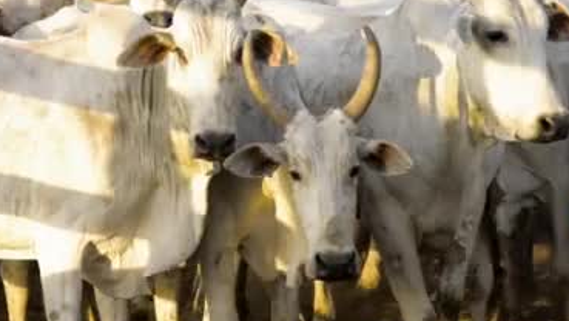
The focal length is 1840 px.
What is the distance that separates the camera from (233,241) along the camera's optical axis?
756 cm

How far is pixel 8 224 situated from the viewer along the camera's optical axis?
23.4ft

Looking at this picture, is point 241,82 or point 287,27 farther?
point 287,27

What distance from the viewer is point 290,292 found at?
25.5 ft

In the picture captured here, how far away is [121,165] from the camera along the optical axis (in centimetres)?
706

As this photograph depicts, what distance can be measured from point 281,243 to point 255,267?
0.28 metres

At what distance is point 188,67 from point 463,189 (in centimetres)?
140

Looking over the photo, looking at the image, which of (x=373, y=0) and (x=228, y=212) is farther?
(x=373, y=0)

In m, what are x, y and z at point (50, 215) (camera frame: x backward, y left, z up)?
(-7.02, 0.89, -0.21)

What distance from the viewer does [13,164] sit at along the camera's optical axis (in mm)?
7090

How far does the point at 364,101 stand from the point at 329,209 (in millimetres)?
527

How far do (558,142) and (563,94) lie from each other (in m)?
0.28

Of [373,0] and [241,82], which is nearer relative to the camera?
[241,82]

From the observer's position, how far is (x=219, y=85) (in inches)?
273

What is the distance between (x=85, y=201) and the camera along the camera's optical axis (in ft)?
22.9

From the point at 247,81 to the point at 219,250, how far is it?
0.81m

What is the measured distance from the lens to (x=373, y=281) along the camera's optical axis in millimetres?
10072

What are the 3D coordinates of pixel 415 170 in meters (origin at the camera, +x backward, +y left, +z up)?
(-7.64, -0.54, -0.04)

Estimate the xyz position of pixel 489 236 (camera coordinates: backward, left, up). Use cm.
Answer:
(-900, -100, -37)

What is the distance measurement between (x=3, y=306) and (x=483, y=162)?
122 inches

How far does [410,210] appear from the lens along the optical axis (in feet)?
25.2
